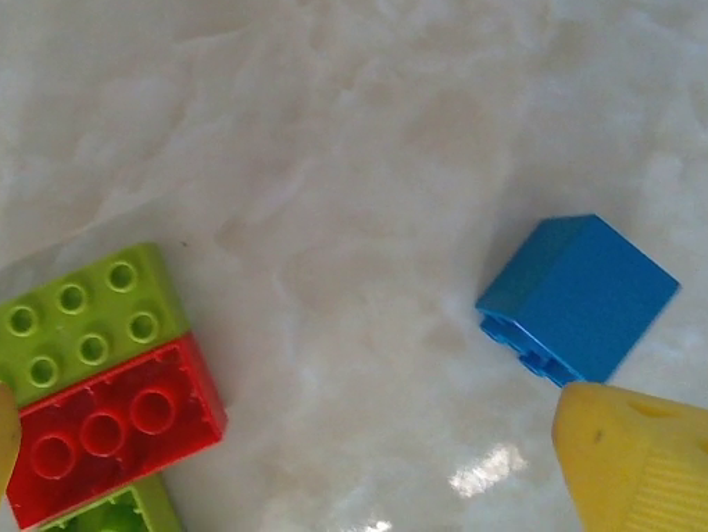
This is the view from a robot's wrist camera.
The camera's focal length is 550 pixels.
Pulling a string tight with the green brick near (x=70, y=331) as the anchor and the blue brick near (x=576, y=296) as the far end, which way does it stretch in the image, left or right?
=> right
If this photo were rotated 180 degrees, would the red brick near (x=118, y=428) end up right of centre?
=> yes
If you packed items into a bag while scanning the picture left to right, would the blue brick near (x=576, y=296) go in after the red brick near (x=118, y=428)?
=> yes
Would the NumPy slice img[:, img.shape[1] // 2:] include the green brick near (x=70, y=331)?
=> no
